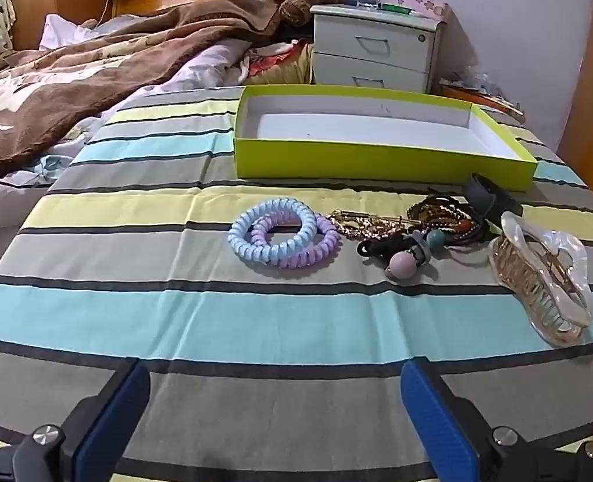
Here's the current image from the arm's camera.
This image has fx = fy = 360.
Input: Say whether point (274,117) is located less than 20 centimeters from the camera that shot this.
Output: no
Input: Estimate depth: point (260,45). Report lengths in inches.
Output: 41.6 inches
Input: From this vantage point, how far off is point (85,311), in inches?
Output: 6.8 inches
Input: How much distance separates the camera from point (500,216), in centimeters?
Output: 22.3 centimeters
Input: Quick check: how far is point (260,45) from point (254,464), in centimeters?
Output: 119.4 centimeters
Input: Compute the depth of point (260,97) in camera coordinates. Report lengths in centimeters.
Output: 37.5 centimeters
